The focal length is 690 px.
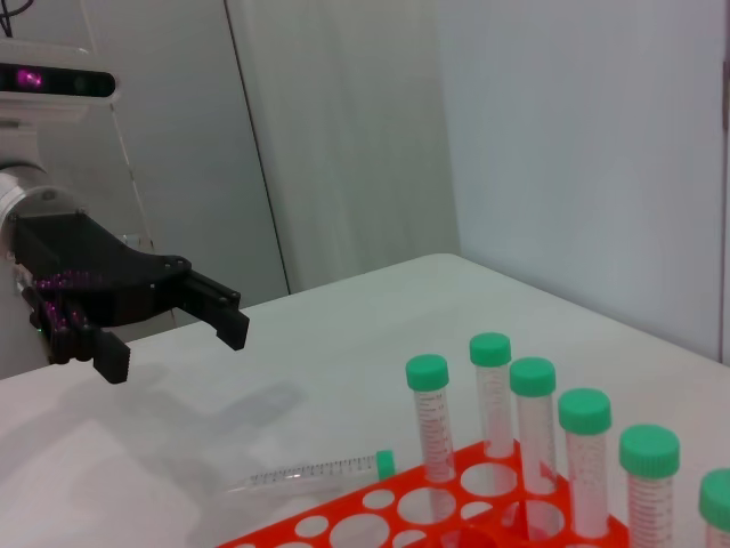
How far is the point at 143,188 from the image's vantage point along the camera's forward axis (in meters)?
1.960

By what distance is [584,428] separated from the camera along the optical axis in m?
0.283

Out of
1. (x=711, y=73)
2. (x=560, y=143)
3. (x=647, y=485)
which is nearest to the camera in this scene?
(x=647, y=485)

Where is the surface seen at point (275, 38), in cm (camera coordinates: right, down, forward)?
(-22.7, -55.5, 162.1)

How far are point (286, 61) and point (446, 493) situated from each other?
1402mm

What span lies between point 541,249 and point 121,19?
1.505 meters

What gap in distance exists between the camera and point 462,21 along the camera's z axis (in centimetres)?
74.4

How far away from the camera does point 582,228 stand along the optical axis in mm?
665

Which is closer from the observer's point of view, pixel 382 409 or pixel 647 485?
pixel 647 485

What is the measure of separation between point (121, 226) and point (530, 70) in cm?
156.8

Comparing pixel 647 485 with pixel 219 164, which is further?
pixel 219 164

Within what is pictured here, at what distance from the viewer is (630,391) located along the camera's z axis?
54.4 centimetres

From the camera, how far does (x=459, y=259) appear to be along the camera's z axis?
35.33 inches

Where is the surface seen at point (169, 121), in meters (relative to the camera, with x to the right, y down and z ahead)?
(-0.563, -0.428, 1.923)

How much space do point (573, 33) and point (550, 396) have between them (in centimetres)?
39.5

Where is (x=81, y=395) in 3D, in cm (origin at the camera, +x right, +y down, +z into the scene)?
(-28.1, 11.5, 67.1)

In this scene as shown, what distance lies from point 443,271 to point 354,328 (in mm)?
180

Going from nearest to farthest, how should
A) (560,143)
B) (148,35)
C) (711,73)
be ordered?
1. (711,73)
2. (560,143)
3. (148,35)

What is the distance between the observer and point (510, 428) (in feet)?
1.200

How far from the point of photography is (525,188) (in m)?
0.729

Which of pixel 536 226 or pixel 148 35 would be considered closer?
pixel 536 226

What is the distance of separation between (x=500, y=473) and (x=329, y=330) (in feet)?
1.289

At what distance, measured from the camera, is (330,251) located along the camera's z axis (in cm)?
172.5
